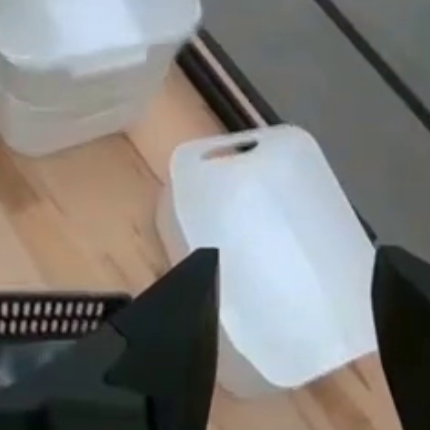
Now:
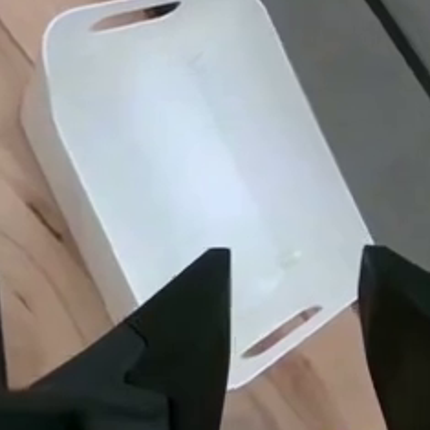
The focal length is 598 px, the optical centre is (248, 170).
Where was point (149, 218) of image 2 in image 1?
[240, 294]
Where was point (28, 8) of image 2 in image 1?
[163, 154]
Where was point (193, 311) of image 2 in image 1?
on the gripper
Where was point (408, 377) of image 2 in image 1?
on the gripper
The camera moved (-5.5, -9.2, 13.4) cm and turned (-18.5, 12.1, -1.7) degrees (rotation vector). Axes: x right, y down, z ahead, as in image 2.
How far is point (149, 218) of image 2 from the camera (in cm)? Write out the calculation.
Same point in image 1: (240, 294)
Lens distortion: small
Without the rotation = (240, 294) rotated by (18.5, -12.1, 1.7) degrees = (110, 97)
Disparity in y = 97 - 218 = -121 px
Pixels from centre = 97 - 170 = -73 px
Depth = (focal length * move down - pixels from centre * move ahead) / disparity = (598 * (-9.2) - (-73) * 13.4) / (-121) = (-5501.6 - (-978.2)) / (-121) = -4523.4 / (-121) = 37.4 cm
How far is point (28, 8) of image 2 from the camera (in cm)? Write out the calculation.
Same point in image 1: (163, 154)
Lens distortion: small
Without the rotation = (163, 154) rotated by (18.5, -12.1, 1.7) degrees = (20, -61)
Disparity in y = -61 - 8 = -69 px
Pixels from centre = -61 - 170 = -231 px
Depth = (focal length * move down - pixels from centre * move ahead) / disparity = (598 * (-9.2) - (-231) * 13.4) / (-69) = (-5501.6 - (-3095.4)) / (-69) = -2406.2 / (-69) = 34.9 cm
